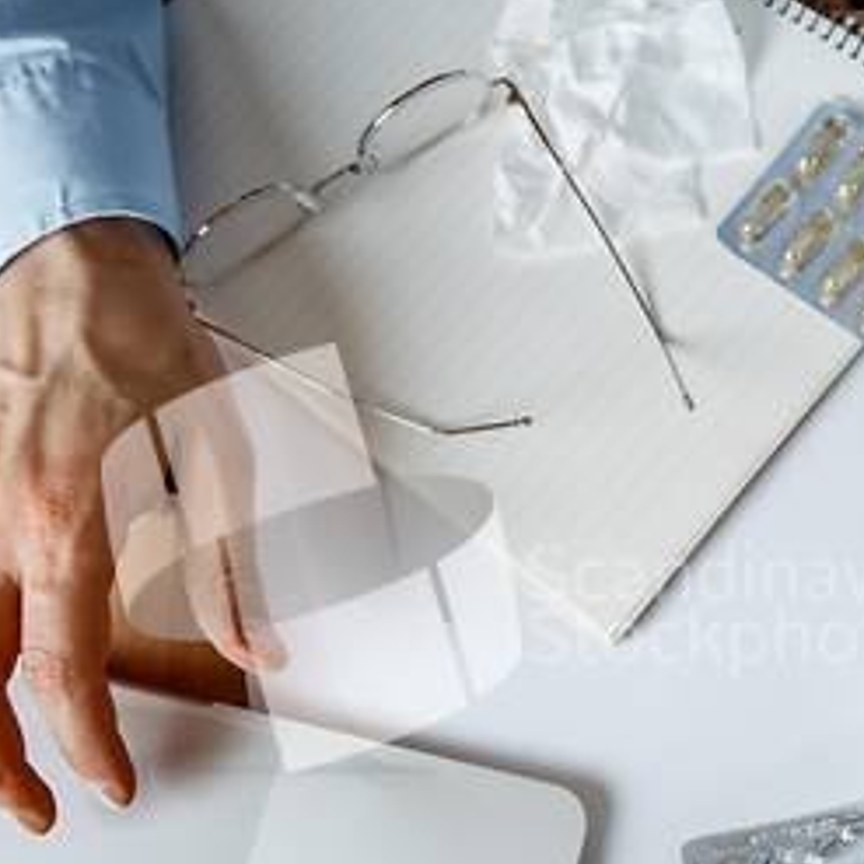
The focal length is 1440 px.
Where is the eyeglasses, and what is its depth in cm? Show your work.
Position in the image: (379, 155)
Endpoints: (194, 232), (585, 197)
Size in the image = √((585 − 194)² + (232 − 197)²) = 393 px
Physical size ≈ 13.4 cm
Distance from the camera = focal length × physical size / size in the image = 1440 × 13.4 / 393 = 49.1 cm
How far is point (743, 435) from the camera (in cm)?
45.1
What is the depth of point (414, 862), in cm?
42.7
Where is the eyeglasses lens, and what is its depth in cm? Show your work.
Position in the image: (421, 120)
Endpoints: (358, 159), (491, 82)
Size in the image = √((491 − 358)² + (159 − 82)²) = 154 px
Physical size ≈ 5.2 cm
Distance from the camera = focal length × physical size / size in the image = 1440 × 5.2 / 154 = 48.6 cm
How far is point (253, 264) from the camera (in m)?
0.48
